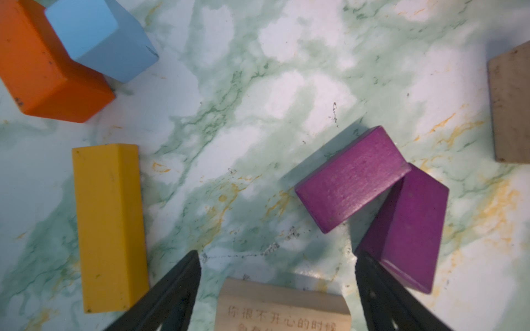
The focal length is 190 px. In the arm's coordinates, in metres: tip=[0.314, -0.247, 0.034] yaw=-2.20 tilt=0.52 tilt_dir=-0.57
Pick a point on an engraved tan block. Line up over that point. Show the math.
Engraved tan block: pixel (283, 306)
Going straight down, the gripper lands at: (275, 241)
Gap right in the picture ~ 0.005 m
Gap up in the picture ~ -0.029 m
Picture right, in the arm's axes = (cos(yaw), sin(yaw)) = (cos(-2.20), sin(-2.20)) = (-0.589, -0.808)
Picture up, in the arm's axes = (-sin(yaw), cos(yaw)) = (0.808, -0.589)
Move = gap right * picture right + gap up * picture up = 0.005 * (-0.589, -0.808) + (-0.029) * (0.808, -0.589) = (-0.026, 0.013) m
Target = tip + move = (0.314, -0.247) + (-0.026, 0.013) = (0.288, -0.234) m
Length of the move = sqrt((-0.026)**2 + 0.013**2) = 0.029 m
Lined up before moving (within 0.02 m)? 0.029 >= 0.02, so no
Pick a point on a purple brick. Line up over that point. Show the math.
Purple brick: pixel (403, 226)
Going straight down, the gripper lands at: (275, 241)
Gap right in the picture ~ 0.069 m
Gap up in the picture ~ 0.014 m
Picture right, in the arm's axes = (cos(yaw), sin(yaw)) = (cos(-2.20), sin(-2.20)) = (-0.589, -0.808)
Picture up, in the arm's axes = (-sin(yaw), cos(yaw)) = (0.808, -0.589)
Move = gap right * picture right + gap up * picture up = 0.069 * (-0.589, -0.808) + 0.014 * (0.808, -0.589) = (-0.029, -0.064) m
Target = tip + move = (0.314, -0.247) + (-0.029, -0.064) = (0.285, -0.311) m
Length of the move = sqrt((-0.029)**2 + (-0.064)**2) = 0.070 m
Lined up before moving (within 0.02 m)? 0.070 >= 0.02, so no
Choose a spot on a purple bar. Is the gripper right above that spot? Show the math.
Purple bar: pixel (353, 181)
Going straight down, the gripper lands at: (275, 241)
Gap right in the picture ~ 0.044 m
Gap up in the picture ~ 0.037 m
Picture right, in the arm's axes = (cos(yaw), sin(yaw)) = (cos(-2.20), sin(-2.20)) = (-0.589, -0.808)
Picture up, in the arm's axes = (-sin(yaw), cos(yaw)) = (0.808, -0.589)
Move = gap right * picture right + gap up * picture up = 0.044 * (-0.589, -0.808) + 0.037 * (0.808, -0.589) = (0.004, -0.057) m
Target = tip + move = (0.314, -0.247) + (0.004, -0.057) = (0.318, -0.304) m
Length of the move = sqrt(0.004**2 + (-0.057)**2) = 0.057 m
Lined up (within 0.02 m)? 0.057 >= 0.02, so no
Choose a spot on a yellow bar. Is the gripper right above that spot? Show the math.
Yellow bar: pixel (109, 226)
Going straight down, the gripper lands at: (275, 241)
Gap right in the picture ~ -0.096 m
Gap up in the picture ~ 0.013 m
Picture right, in the arm's axes = (cos(yaw), sin(yaw)) = (cos(-2.20), sin(-2.20)) = (-0.589, -0.808)
Picture up, in the arm's axes = (-sin(yaw), cos(yaw)) = (0.808, -0.589)
Move = gap right * picture right + gap up * picture up = -0.096 * (-0.589, -0.808) + 0.013 * (0.808, -0.589) = (0.067, 0.070) m
Target = tip + move = (0.314, -0.247) + (0.067, 0.070) = (0.381, -0.177) m
Length of the move = sqrt(0.067**2 + 0.070**2) = 0.097 m
Lined up (within 0.02 m)? 0.097 >= 0.02, so no
